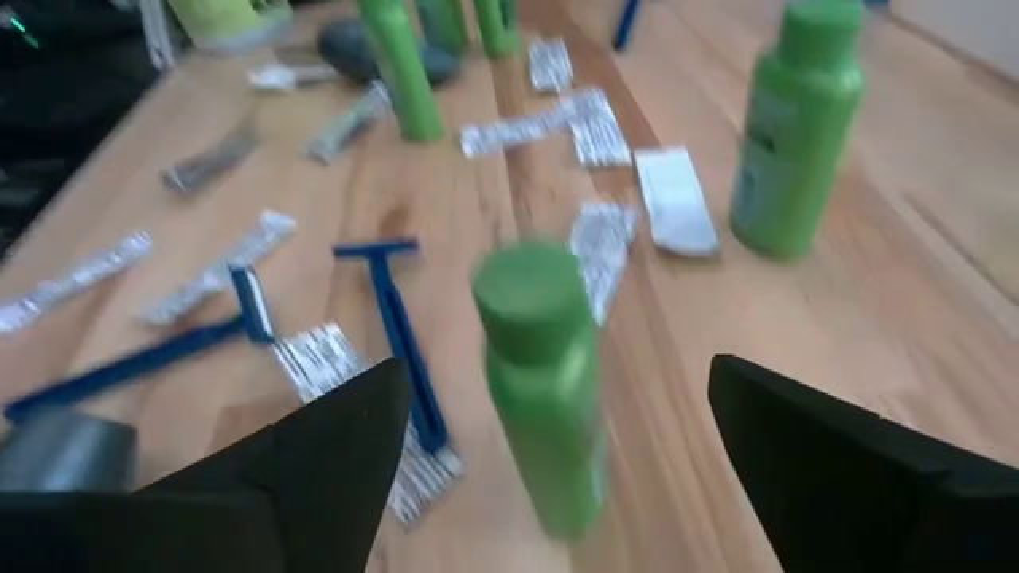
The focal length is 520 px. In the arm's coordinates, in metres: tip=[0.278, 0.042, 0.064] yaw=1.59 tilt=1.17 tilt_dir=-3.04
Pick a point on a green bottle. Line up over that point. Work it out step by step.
Green bottle: pixel (808, 77)
Going straight down, the gripper lands at: (569, 374)
Gap right in the image ≈ 0.087 m
Gap up in the image ≈ 0.105 m
Image right, in the arm's axes = (cos(yaw), sin(yaw)) = (cos(1.59), sin(1.59)) = (-0.019, 1.000)
Image up, in the arm's axes = (-sin(yaw), cos(yaw)) = (-1.000, -0.019)
Move = gap right × image right + gap up × image up = 0.087 × (-0.019, 1.000) + 0.105 × (-1.000, -0.019) = (-0.107, 0.085) m
Target = tip + move = (0.278, 0.042) + (-0.107, 0.085) = (0.171, 0.127) m
Length of the move = √((-0.107)² + 0.085²) = 0.137 m
Already lined up (within 0.02 m)? 0.137 ≥ 0.02, so no
